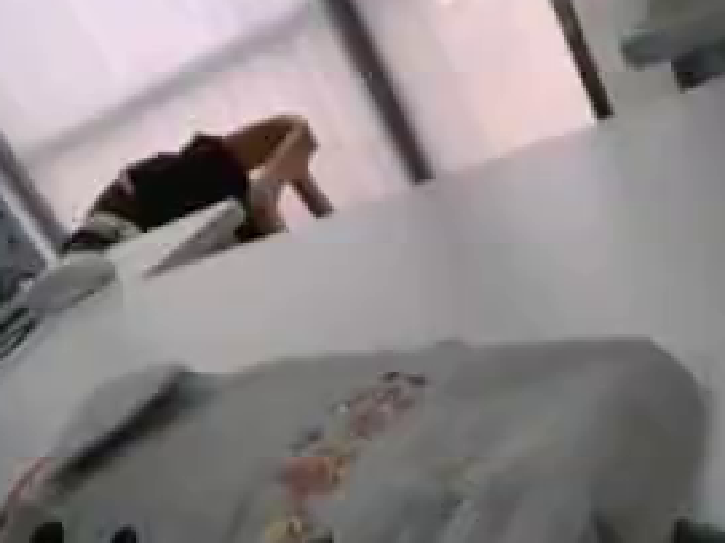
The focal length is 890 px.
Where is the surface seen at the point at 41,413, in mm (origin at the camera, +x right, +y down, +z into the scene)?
(-219, 100, 641)

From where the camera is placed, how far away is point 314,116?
212.9cm

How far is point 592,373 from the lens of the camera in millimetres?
294

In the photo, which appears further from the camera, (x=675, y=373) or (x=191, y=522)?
(x=191, y=522)

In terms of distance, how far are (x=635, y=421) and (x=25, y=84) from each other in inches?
97.46

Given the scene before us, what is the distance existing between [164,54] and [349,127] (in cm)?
49.4

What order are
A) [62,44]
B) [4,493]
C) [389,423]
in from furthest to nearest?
[62,44] → [4,493] → [389,423]

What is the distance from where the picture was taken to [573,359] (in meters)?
0.31

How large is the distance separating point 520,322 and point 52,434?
337 mm

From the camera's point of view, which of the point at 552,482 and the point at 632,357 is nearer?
the point at 552,482

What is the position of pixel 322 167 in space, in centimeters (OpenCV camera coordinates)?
(-8.6, -24.3, 218.6)

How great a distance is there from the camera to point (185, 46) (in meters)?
2.20

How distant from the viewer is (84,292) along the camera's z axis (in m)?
0.98

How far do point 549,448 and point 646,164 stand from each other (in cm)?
27.1

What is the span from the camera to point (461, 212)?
568mm

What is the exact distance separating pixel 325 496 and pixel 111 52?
2166 millimetres

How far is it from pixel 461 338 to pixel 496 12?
1502 millimetres

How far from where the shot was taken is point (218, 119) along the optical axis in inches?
89.28

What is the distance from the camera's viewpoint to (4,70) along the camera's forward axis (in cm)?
250.2

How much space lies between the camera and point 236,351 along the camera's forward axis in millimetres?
541

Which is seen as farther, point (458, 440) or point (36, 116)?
point (36, 116)

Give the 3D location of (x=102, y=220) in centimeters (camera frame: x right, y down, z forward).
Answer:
(-53.4, -10.0, 197.6)

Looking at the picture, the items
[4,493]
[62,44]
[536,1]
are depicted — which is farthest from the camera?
[62,44]
